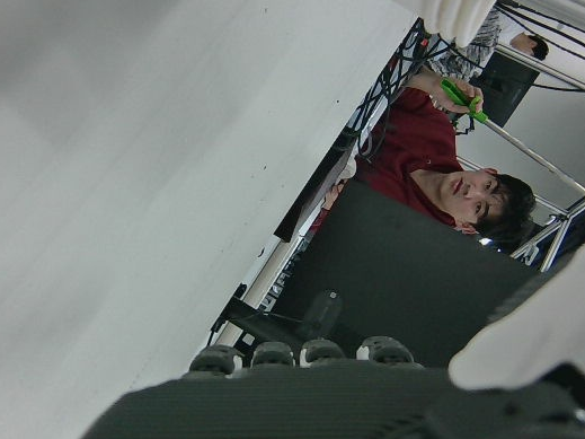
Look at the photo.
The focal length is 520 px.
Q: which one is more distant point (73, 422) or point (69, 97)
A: It's point (73, 422).
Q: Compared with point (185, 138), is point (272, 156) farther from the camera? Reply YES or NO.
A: YES
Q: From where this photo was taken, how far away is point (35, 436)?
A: 32.0 cm or so.
